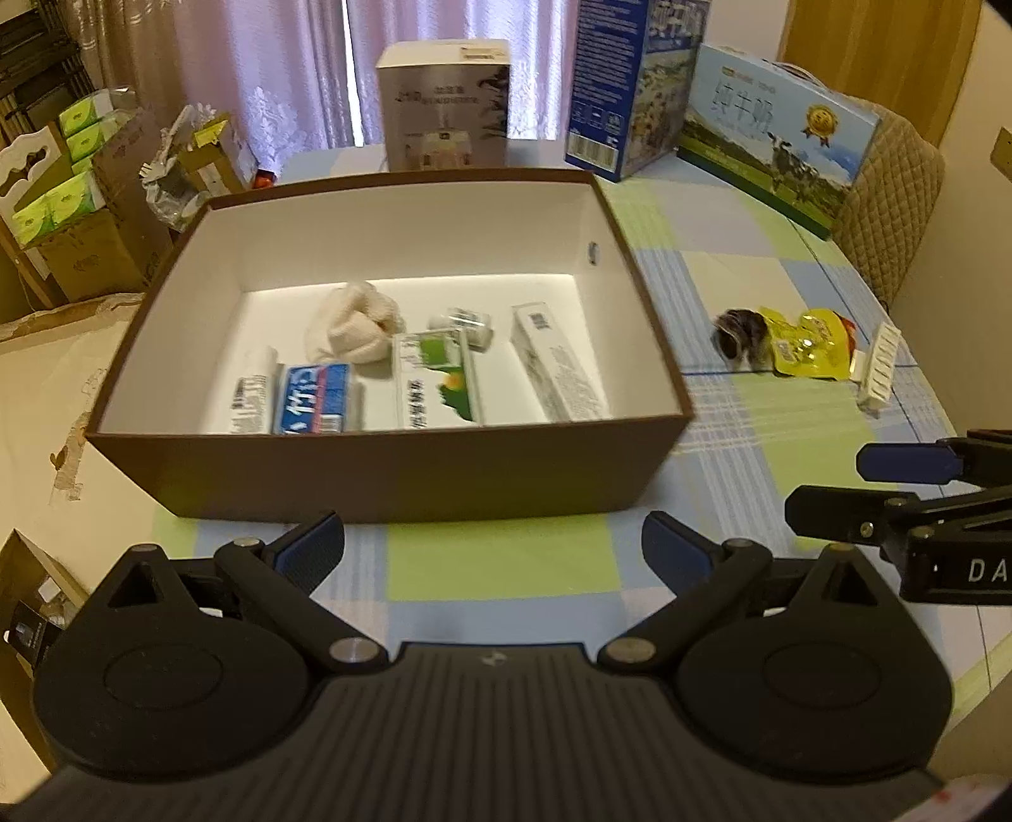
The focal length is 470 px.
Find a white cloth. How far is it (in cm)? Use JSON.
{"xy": [353, 326], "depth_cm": 33.5}
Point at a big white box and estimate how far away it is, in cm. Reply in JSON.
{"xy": [482, 241], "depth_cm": 40.7}
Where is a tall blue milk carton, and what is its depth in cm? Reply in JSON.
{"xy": [634, 64], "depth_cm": 42.9}
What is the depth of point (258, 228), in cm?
36.6
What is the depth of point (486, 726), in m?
0.05
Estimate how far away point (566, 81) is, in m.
1.24
